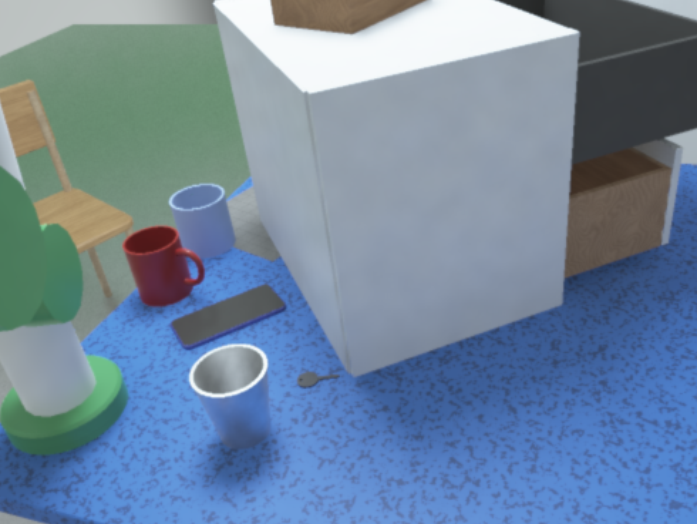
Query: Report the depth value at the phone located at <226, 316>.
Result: approximately 38.9 inches
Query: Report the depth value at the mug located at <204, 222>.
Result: approximately 43.6 inches
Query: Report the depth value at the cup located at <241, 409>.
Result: approximately 29.4 inches
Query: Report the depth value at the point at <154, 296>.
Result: approximately 40.7 inches
